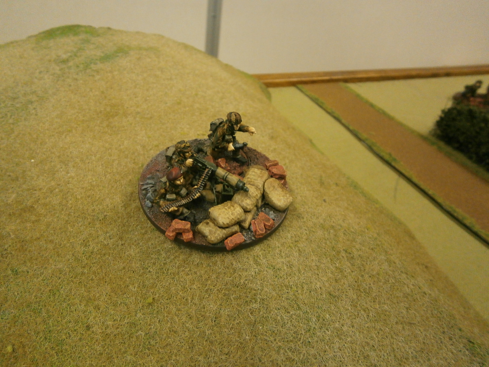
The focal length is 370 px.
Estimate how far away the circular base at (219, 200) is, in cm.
14.7
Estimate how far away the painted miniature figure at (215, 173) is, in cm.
14.0
